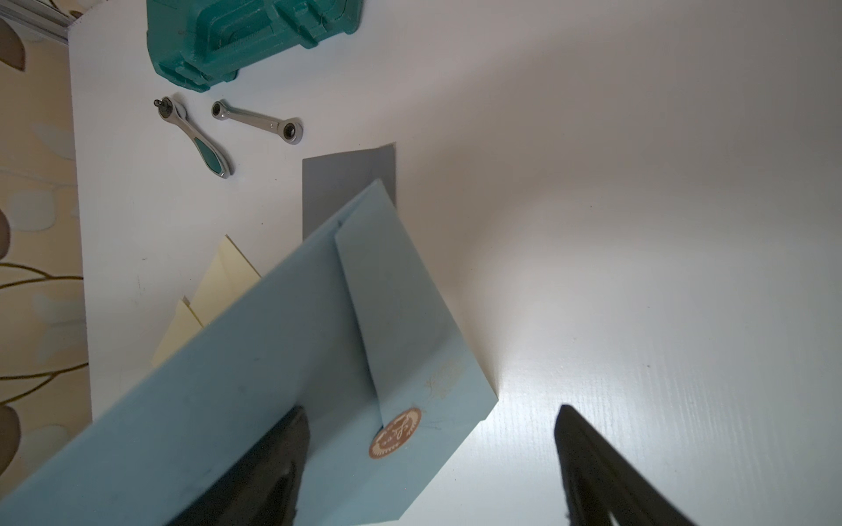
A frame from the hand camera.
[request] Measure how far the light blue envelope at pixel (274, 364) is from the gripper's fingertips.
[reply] 5.1 centimeters
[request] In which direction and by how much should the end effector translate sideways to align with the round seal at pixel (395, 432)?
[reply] Left 1.7 centimeters
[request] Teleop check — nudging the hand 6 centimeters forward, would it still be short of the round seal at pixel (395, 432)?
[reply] Nope
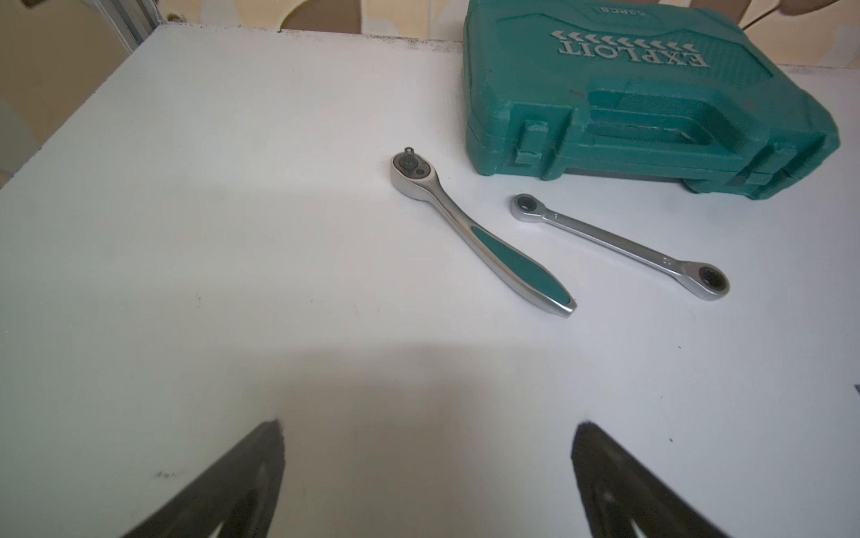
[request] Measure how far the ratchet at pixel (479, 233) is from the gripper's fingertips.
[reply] 12.5 centimeters
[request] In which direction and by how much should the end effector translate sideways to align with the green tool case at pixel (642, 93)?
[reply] Right 15.1 centimeters
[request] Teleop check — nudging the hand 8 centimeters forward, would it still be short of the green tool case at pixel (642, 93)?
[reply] Yep
